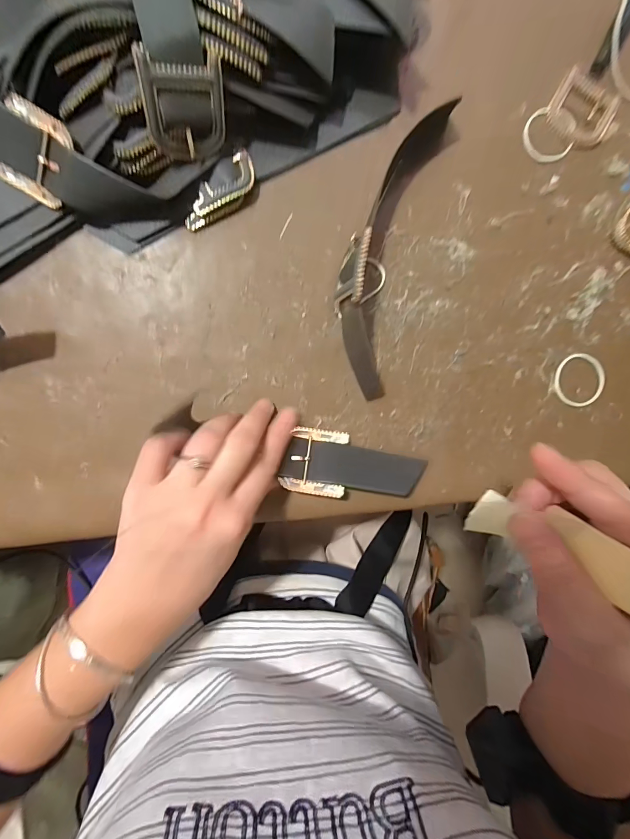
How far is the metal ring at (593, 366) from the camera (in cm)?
28.5
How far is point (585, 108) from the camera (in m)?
0.27
